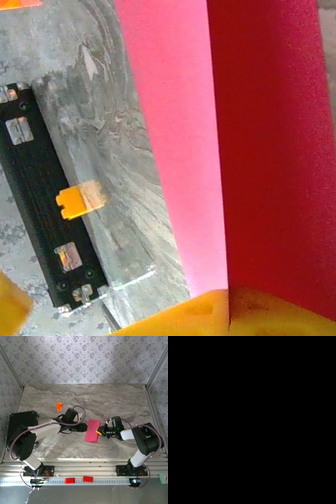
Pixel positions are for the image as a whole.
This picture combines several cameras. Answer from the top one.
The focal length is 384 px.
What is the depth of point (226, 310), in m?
0.08
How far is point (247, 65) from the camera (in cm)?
7.5
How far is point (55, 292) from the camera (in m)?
0.46
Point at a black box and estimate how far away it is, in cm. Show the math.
Location: (39, 192)
Endpoints: (0, 86), (84, 304)
Size in pixels = sqrt((84 - 0)^2 + (304 - 86)^2) = 234 px
Actual size ≈ 29.0 cm
Depth = focal length * actual size / size in pixels = 384 * 29.0 / 234 = 47.6 cm
